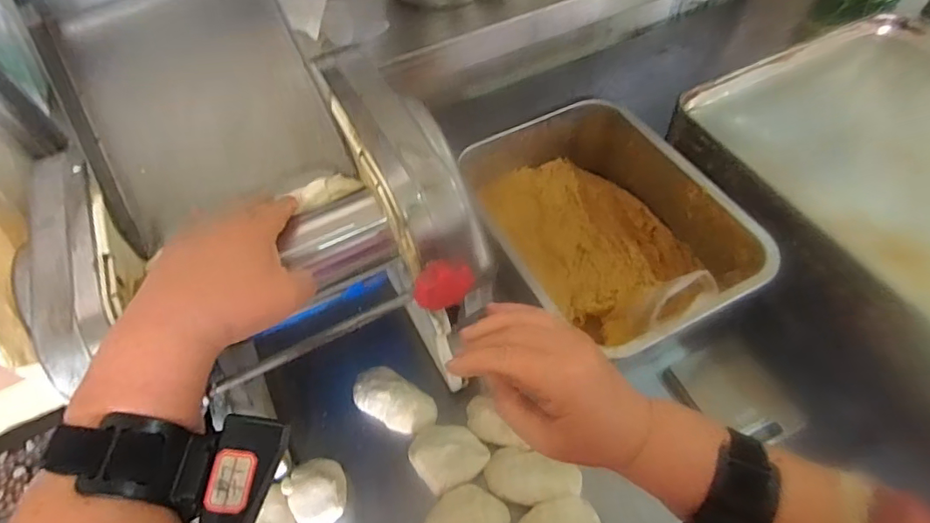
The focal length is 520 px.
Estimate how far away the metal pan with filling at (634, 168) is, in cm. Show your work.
Endpoints: (473, 144), (696, 341)
Actual size ~ 38.0 cm
Apparent size = sqrt((696 - 473)**2 + (341 - 144)**2) = 298 px
Depth = focal length * actual size / apparent size = 520 * 38.0 / 298 = 66.3 cm
